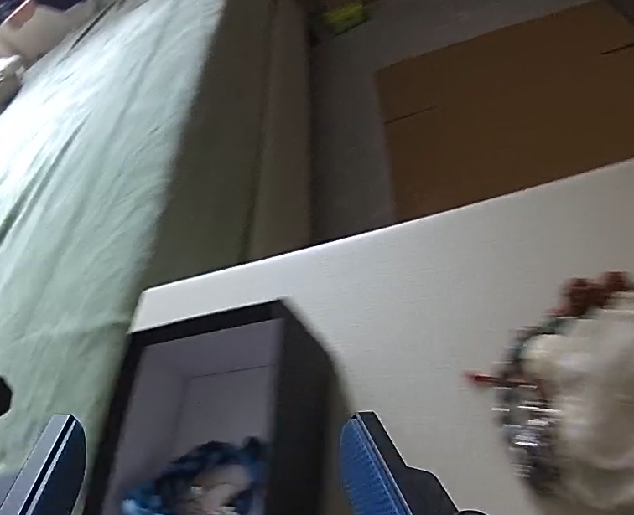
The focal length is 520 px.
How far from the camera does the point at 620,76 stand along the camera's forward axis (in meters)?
0.87

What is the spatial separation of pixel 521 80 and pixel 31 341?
1.02m

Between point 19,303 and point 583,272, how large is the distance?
0.52 metres

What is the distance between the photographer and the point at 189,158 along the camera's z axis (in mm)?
569

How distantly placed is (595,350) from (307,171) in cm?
81.0

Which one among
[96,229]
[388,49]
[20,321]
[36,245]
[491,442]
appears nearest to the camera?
[491,442]

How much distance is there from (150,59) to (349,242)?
2.129ft

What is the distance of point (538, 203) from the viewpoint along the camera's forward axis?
0.27m

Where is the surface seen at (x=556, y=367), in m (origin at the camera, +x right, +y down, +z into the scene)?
(0.094, 0.039, 0.181)

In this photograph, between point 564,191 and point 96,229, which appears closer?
point 564,191

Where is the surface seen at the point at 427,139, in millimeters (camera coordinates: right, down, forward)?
(230, -239, 1025)

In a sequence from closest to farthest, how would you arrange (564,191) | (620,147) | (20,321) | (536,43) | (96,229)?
(564,191), (20,321), (96,229), (620,147), (536,43)

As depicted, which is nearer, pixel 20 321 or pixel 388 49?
pixel 20 321

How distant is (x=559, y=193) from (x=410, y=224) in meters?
0.09

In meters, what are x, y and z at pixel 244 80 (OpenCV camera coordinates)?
(-0.109, -0.290, 0.807)

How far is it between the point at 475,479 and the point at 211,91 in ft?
2.01

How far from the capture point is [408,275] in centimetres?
28.7

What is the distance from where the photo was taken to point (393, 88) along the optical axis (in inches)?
46.86

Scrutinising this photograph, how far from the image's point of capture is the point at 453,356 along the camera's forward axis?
9.62 inches

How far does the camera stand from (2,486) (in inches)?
3.03

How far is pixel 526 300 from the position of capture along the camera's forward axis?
0.24 meters

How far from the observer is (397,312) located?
275 millimetres

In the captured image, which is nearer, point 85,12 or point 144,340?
point 144,340
